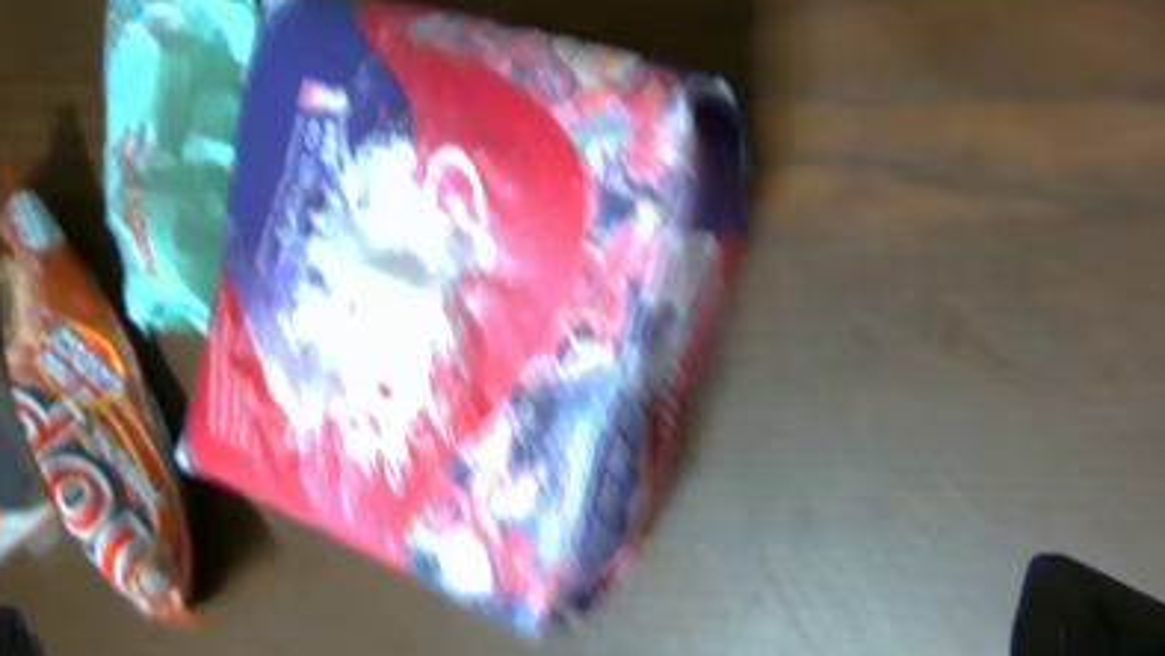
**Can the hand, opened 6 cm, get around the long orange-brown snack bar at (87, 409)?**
yes

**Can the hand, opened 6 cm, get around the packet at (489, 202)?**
no

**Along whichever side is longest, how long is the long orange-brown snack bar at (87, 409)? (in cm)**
around 14.9 cm

